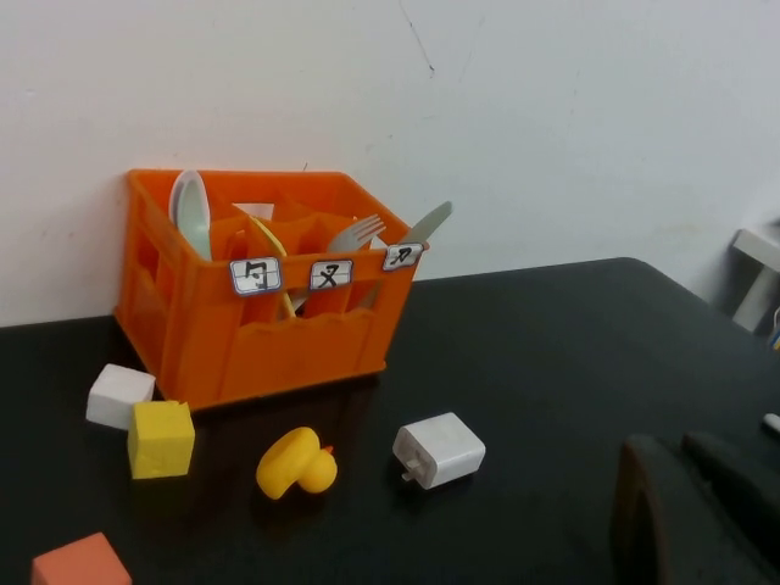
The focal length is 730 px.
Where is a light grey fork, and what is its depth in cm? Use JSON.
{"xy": [367, 228], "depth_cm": 60.7}
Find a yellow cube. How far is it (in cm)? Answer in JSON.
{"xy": [161, 438], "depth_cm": 47.4}
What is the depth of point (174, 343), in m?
0.521
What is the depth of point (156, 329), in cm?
55.1
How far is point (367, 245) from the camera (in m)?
0.606
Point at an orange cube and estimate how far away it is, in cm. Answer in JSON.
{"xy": [88, 561], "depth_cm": 38.2}
